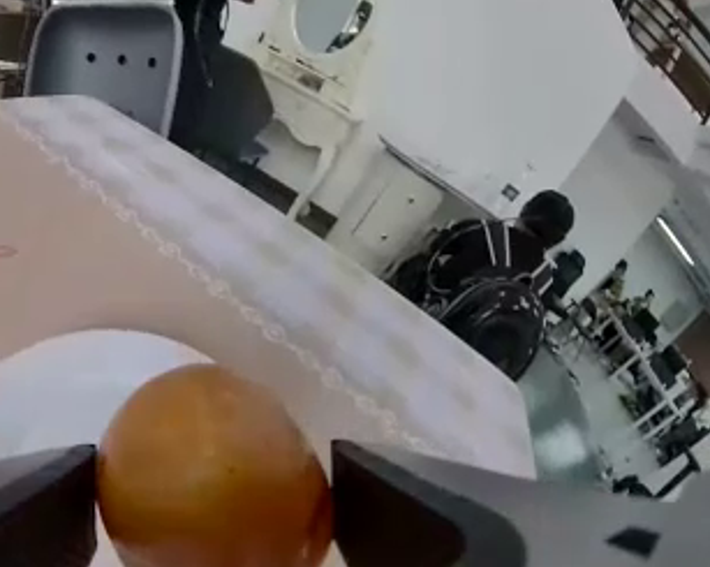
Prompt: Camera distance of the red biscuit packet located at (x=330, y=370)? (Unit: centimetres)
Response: no red biscuit packet in view

